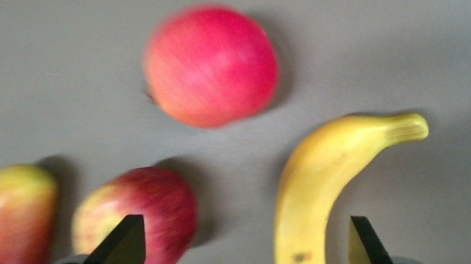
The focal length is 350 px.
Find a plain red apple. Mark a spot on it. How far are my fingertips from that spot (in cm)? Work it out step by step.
Where the fingertips would meet: pixel (246, 234), depth ≈ 16.4 cm
Plain red apple: pixel (213, 64), depth ≈ 17.6 cm
Ahead = object depth - fingertip depth = 17.6 - 16.4 = 1.2 cm
Right of the fingertips ≈ -1.8 cm
Down from the fingertips ≈ -8.2 cm
Straight-line distance = √(ahead² + right² + down²) = √(1.2² + (-1.8)² + (-8.2)²) = 8.5 cm
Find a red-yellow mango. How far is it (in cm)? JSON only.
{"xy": [11, 220], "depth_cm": 24.4}
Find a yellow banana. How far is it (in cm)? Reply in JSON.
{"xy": [315, 225], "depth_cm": 20.7}
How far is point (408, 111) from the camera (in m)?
0.226
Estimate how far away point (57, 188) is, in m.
0.282
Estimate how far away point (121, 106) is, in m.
0.273
